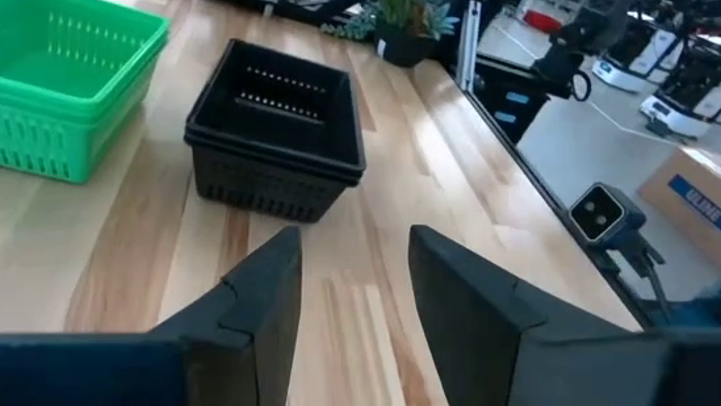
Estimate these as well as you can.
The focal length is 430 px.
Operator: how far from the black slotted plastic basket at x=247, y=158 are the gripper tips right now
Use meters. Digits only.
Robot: 0.176
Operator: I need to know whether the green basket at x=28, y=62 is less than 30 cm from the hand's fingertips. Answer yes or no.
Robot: No.
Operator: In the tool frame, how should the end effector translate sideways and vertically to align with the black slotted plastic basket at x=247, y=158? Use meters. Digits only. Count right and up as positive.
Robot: (-0.059, -0.029)
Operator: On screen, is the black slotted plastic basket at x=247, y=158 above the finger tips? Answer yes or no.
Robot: Yes.
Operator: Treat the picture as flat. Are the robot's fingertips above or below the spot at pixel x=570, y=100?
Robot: Below.
